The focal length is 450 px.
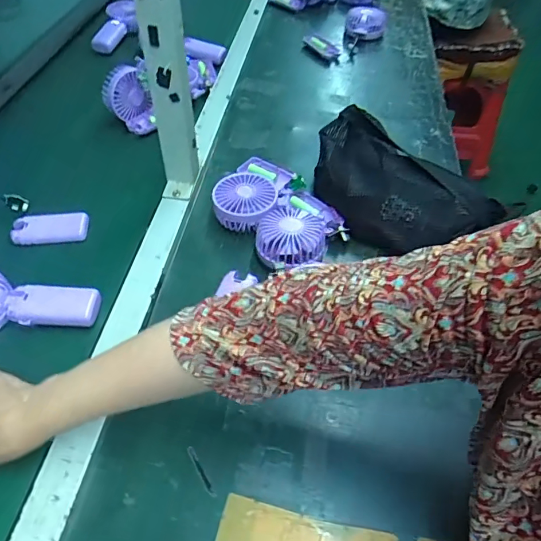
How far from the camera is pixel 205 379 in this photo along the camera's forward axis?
0.35 metres

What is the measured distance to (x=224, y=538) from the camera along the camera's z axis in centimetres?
38.1

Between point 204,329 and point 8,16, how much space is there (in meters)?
1.45

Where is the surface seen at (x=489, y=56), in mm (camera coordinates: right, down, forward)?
(787, -769, 1633)

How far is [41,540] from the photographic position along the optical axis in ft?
1.24

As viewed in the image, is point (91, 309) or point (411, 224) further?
point (411, 224)

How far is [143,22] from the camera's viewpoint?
1.679 feet

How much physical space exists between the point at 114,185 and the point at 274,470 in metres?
0.77

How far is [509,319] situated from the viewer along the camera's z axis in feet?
0.73

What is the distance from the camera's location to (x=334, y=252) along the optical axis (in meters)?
0.62

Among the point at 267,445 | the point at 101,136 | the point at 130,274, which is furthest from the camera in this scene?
the point at 101,136

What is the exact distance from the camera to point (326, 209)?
63.3cm

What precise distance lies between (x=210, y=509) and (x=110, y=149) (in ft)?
2.49

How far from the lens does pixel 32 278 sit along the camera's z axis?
105.4 cm

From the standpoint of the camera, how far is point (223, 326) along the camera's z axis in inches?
13.19

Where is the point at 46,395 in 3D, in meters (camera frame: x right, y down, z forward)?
(-0.189, 0.105, 0.383)

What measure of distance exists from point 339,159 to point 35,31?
3.860 feet

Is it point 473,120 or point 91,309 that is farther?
point 473,120

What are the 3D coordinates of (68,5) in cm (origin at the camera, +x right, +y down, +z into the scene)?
(-58.1, -76.3, 130.9)

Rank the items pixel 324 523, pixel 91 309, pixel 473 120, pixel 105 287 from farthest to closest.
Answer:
pixel 473 120 → pixel 105 287 → pixel 91 309 → pixel 324 523

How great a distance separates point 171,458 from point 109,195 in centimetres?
72.9

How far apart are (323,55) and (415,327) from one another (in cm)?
88.3

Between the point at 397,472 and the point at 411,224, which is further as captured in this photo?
the point at 411,224
